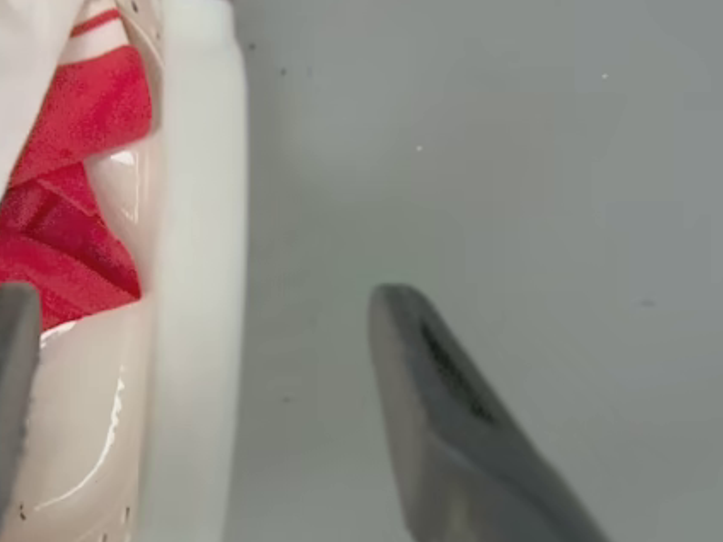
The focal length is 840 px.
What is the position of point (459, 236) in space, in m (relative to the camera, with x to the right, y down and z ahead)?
(0.029, -0.011, 0.273)

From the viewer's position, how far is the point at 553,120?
272 millimetres

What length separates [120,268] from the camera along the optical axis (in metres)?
0.25

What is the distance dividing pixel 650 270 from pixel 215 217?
0.19 m

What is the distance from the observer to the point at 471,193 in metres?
0.27

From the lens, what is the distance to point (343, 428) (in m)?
0.28

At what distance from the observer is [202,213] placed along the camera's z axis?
121mm

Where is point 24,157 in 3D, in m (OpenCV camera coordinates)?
(-0.100, -0.034, 0.238)

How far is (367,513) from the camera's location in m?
0.28

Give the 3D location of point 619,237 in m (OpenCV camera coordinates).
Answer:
(0.076, -0.011, 0.277)

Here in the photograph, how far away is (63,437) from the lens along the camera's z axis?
251 mm

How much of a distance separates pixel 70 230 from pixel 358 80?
101 millimetres

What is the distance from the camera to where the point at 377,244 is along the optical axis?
0.889 ft

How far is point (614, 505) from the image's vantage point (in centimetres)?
28.4
